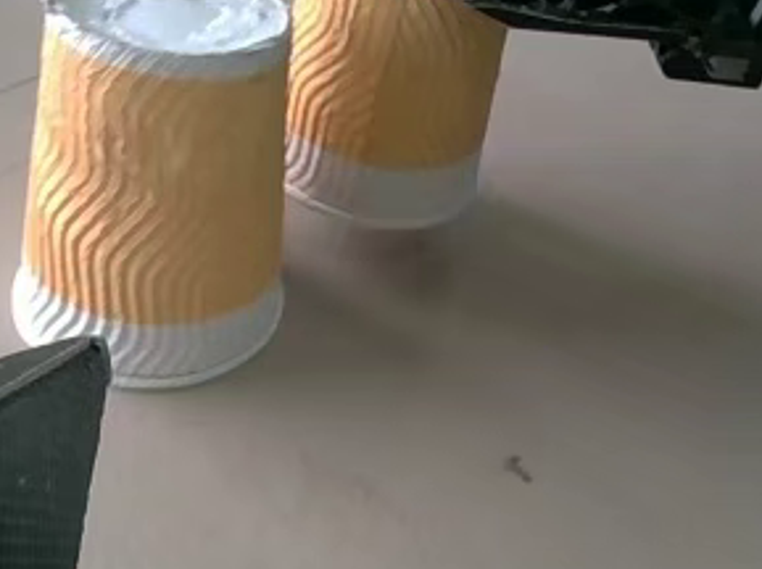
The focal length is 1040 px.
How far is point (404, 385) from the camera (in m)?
0.269
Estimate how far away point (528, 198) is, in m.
0.354
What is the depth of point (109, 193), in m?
0.225
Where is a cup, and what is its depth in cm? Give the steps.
Location: (159, 117)
Endpoints: (33, 168), (281, 176)
Apparent size = sqrt((281 - 33)**2 + (176 - 168)**2) = 248 px
True size ~ 5.6 cm
Depth = focal length * true size / apparent size = 1040 * 5.6 / 248 = 23.5 cm
